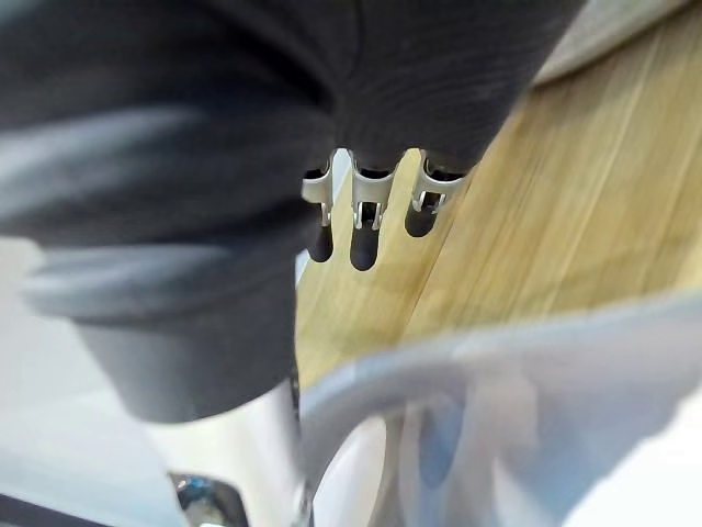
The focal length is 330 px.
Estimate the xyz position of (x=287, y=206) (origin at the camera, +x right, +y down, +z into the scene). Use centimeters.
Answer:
(-0.8, -1.1, 5.1)

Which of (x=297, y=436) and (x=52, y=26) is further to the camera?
(x=297, y=436)

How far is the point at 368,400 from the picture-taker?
164 millimetres

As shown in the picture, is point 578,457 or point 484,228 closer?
point 578,457

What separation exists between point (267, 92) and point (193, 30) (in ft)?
0.033

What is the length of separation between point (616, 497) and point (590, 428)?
0.052 feet

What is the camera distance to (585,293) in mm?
94

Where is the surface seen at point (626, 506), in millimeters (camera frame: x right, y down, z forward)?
(63, 51, 71)

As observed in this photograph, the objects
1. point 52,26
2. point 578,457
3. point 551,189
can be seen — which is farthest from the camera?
point 551,189

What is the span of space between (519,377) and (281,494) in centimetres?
8.3

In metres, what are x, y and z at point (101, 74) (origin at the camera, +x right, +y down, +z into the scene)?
(-0.024, -0.021, 0.033)

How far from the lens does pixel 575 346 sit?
0.090 meters

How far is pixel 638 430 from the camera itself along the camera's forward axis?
7.5 centimetres

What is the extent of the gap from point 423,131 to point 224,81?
5.0cm

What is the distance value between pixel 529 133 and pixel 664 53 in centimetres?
5.4

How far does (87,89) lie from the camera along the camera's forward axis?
34 millimetres

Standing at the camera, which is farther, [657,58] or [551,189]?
[551,189]

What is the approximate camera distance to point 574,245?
0.339ft

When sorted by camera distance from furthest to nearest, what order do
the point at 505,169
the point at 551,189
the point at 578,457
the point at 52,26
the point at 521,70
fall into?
the point at 505,169 > the point at 551,189 > the point at 578,457 > the point at 521,70 > the point at 52,26

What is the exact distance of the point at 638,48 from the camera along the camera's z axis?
0.325 feet

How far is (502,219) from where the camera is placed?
14.4cm

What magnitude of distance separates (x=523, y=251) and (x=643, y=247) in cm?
4.3

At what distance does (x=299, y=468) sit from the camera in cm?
7.0
